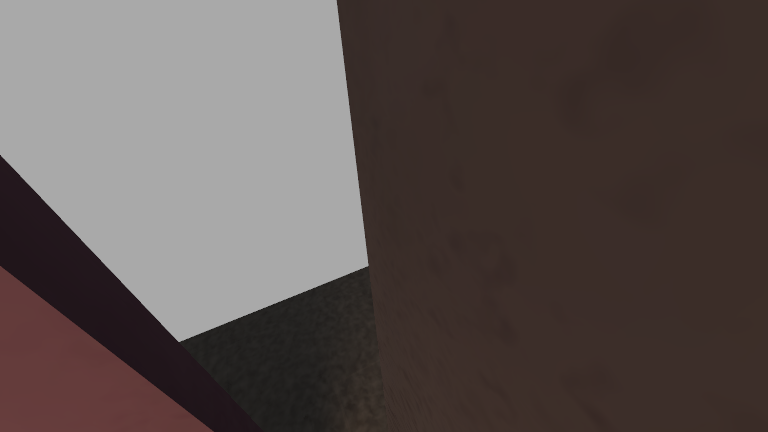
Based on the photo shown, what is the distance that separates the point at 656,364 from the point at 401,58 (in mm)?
295

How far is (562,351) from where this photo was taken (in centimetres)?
20.3

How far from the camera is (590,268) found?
0.536 ft

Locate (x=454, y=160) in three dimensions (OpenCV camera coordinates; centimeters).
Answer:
(6.3, -5.0, 24.8)

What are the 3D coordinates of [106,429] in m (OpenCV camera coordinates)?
(-0.383, 0.295, 0.382)

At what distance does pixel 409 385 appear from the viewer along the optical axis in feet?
2.226

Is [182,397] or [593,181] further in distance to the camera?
[182,397]

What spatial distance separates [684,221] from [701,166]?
24 mm

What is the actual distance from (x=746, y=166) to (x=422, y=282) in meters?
0.332

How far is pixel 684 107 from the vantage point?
4.26 inches

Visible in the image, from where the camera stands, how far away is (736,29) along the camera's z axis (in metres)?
0.092

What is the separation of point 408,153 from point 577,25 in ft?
0.656

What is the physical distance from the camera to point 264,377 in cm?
178.2

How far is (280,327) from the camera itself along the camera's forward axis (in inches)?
81.09

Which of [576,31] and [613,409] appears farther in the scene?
[613,409]

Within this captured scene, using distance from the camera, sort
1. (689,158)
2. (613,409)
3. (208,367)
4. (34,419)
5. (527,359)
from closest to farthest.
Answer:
(689,158) → (613,409) → (527,359) → (34,419) → (208,367)

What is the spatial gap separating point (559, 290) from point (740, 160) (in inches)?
4.48

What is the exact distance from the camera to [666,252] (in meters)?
0.128

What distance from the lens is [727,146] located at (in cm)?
10.1

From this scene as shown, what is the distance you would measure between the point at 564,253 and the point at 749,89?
107mm

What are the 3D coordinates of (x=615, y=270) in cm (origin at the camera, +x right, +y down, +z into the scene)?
(12.6, 3.0, 15.1)

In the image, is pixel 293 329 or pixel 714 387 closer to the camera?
pixel 714 387

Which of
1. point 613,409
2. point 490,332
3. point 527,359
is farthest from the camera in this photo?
point 490,332
